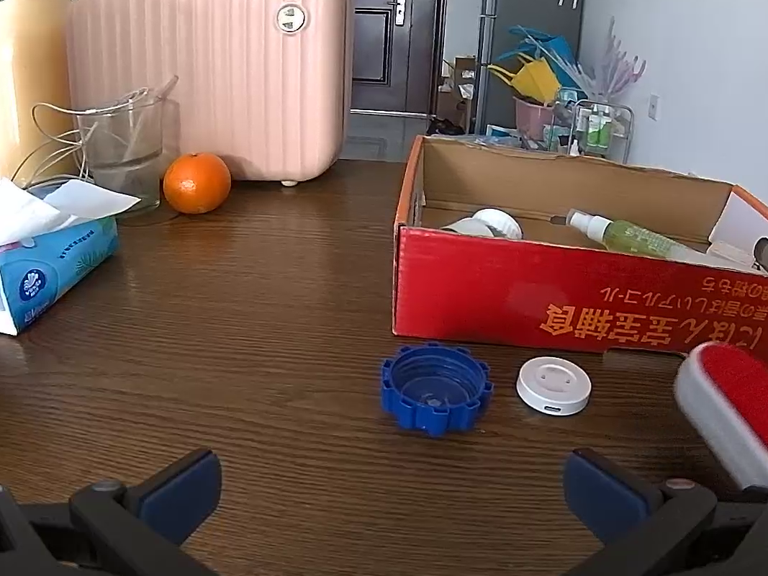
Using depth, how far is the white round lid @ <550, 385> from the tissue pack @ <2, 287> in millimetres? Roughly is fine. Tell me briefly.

Around 338 millimeters.

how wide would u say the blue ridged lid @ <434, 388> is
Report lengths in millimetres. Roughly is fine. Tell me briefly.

54 millimeters

